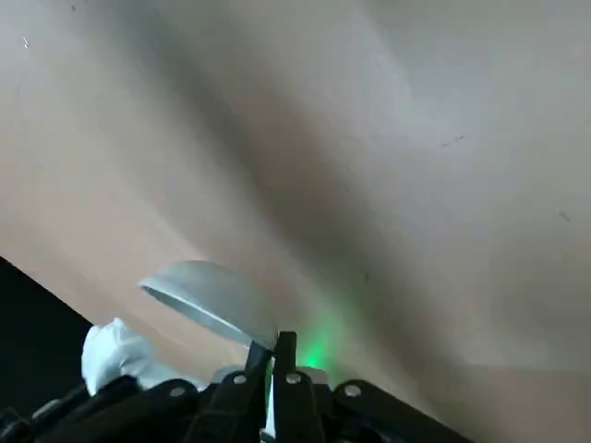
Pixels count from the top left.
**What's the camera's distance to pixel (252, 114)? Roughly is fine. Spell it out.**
twelve inches

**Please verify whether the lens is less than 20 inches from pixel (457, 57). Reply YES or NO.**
YES

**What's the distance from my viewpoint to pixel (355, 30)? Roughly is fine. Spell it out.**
nine inches

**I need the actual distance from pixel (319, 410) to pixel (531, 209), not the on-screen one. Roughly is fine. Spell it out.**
ten inches

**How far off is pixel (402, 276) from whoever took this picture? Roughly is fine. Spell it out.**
fifteen inches

